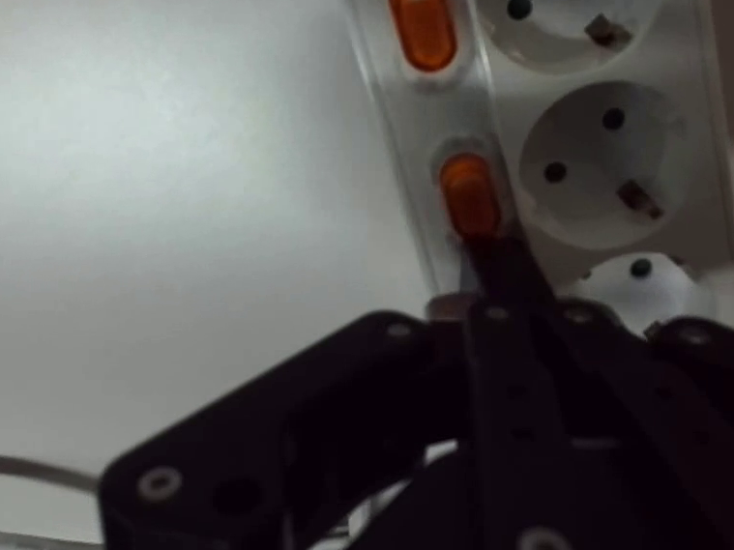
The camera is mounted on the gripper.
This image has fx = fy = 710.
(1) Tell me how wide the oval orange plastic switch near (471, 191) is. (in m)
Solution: 0.012 meters wide.
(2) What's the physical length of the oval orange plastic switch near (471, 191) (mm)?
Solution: It's 21 millimeters long.
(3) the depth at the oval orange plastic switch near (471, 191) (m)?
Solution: Somewhere near 0.163 meters.
